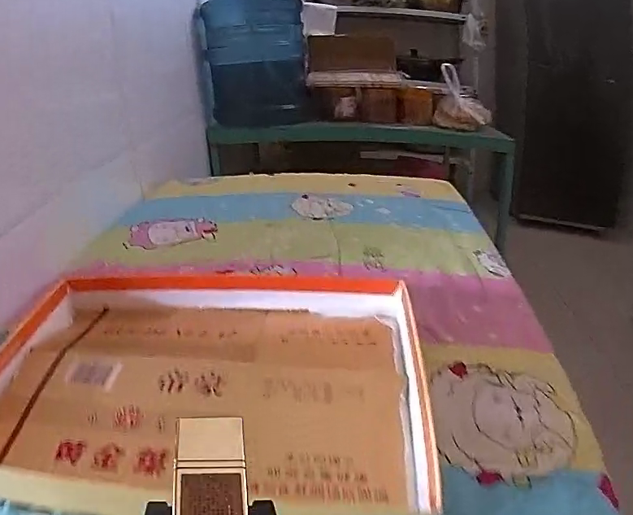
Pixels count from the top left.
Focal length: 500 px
Operator: How far off is the point at <332, 118> from whoever took this picture, in cm?
Robot: 133.9 centimetres.
Operator: How much extra depth does the point at <574, 50> have over the point at <301, 241>, in cm?
Robot: 133.6 centimetres.
Operator: What's the z-distance of the point at <403, 330> from the camera, in cm?
Robot: 37.7 centimetres.
Operator: The point at <453, 133> — depth, in cm?
Robot: 125.5 centimetres.
Operator: If I'm looking through this camera, how far away is the point at <168, 189>, in cm?
Robot: 80.8 centimetres.
Operator: What is the distance between the camera and the point at <441, 225>, in cm?
Robot: 63.5 centimetres.
Operator: The point at <574, 50> to the point at <441, 225>, how far, in cm?
Robot: 188.6 centimetres.
Operator: distance the point at <332, 118> and the point at <301, 241>
Give it in cm.
Robot: 85.4 centimetres.
